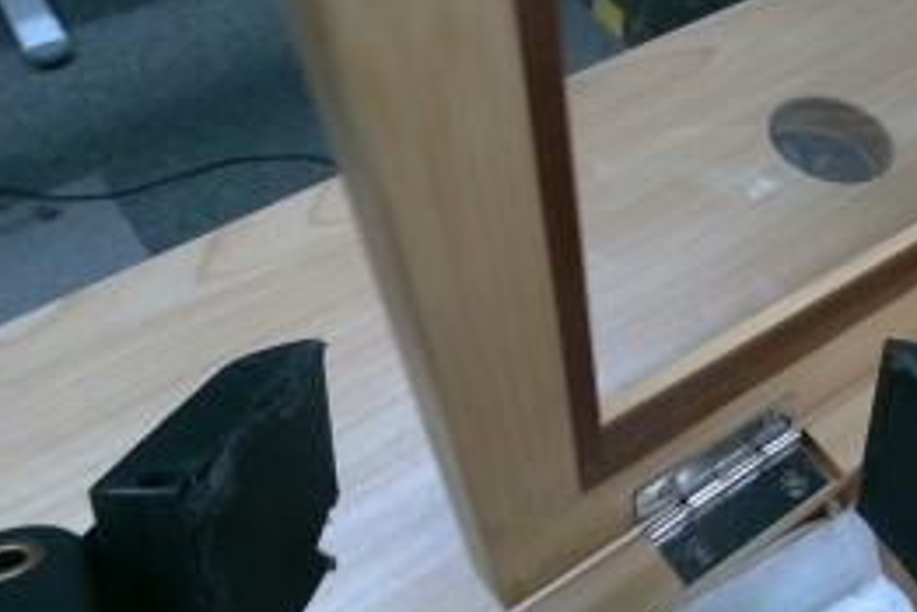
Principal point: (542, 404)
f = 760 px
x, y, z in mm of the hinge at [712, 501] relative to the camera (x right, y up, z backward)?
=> (31, -18, -137)
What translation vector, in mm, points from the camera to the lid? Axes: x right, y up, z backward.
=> (22, 25, -247)
